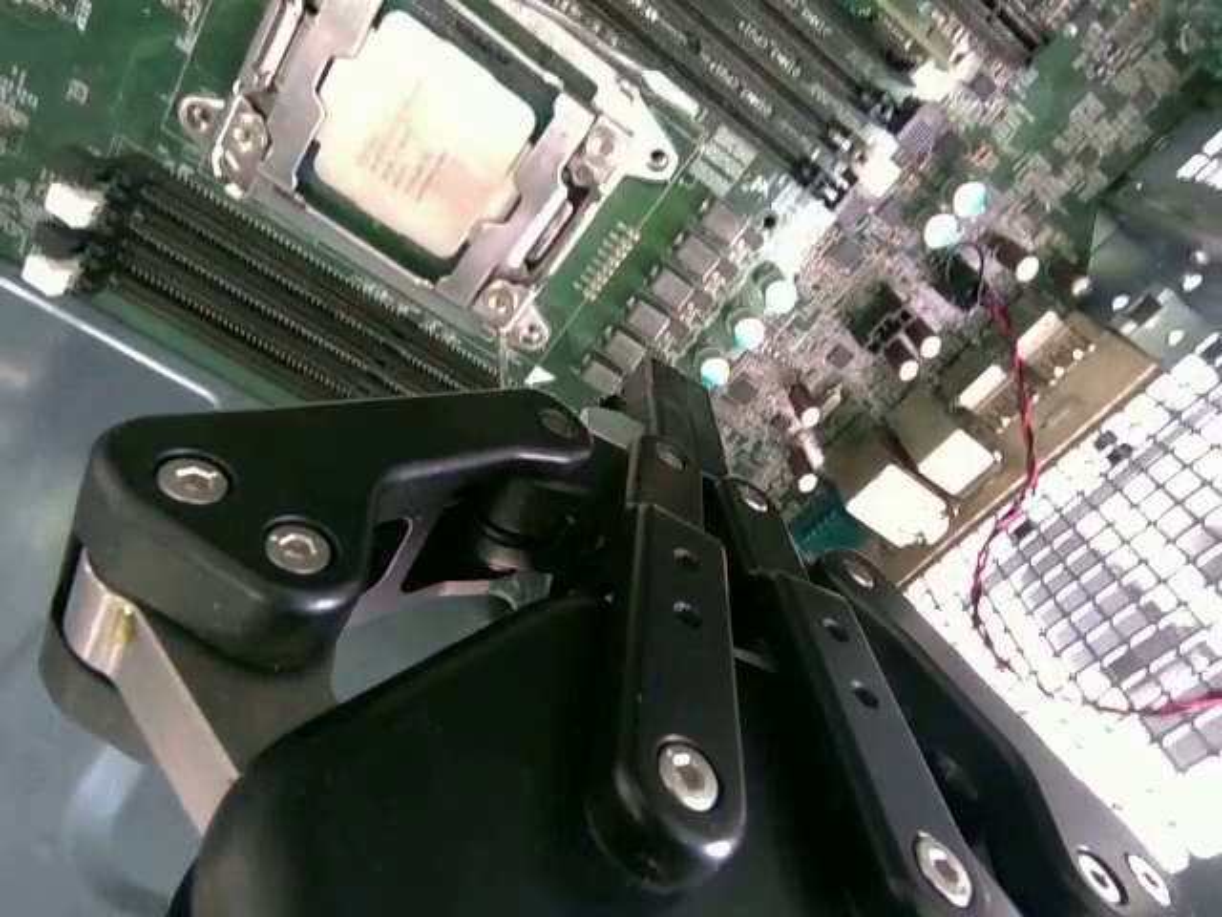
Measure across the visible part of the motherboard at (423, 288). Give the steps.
Physical size: about 25.8 cm
Opposite edges: (37, 288), (1095, 288)
Size in pixels = 1095 - 37 = 1058 px
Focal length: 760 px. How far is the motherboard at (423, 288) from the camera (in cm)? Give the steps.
Depth = focal length * physical size / size in pixels = 760 * 25.8 / 1058 = 18.5 cm
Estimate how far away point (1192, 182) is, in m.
0.167
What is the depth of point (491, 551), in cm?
10.9
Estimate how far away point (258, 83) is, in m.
0.168
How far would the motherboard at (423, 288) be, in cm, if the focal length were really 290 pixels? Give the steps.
Depth = focal length * physical size / size in pixels = 290 * 25.8 / 1058 = 7.1 cm
